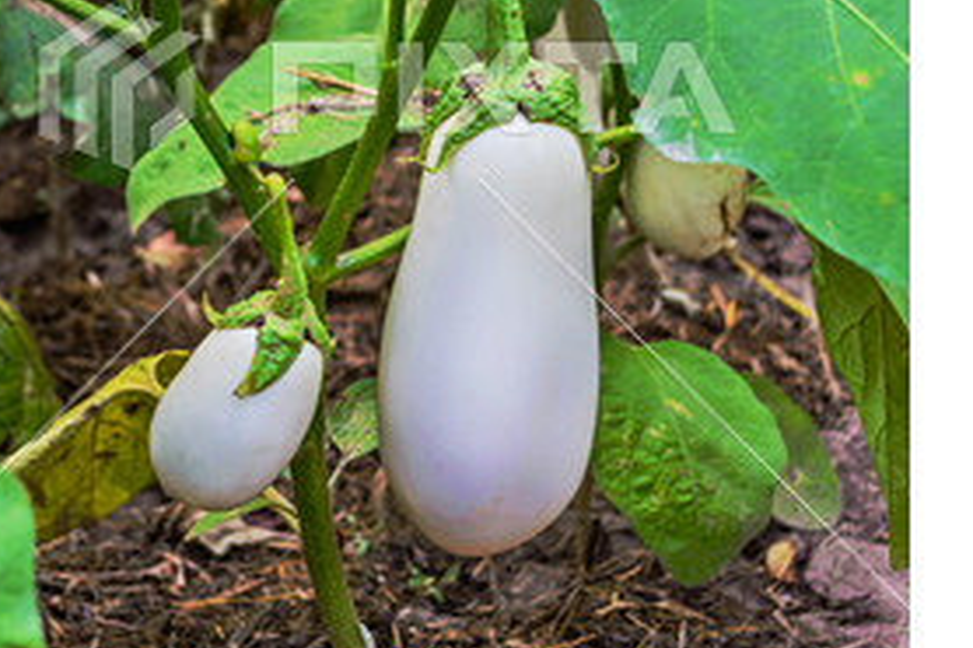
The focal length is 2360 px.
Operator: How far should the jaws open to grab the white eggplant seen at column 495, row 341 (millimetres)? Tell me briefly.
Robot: Probably around 71 mm.
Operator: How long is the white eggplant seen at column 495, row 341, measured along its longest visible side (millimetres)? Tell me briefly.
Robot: 149 mm end to end.
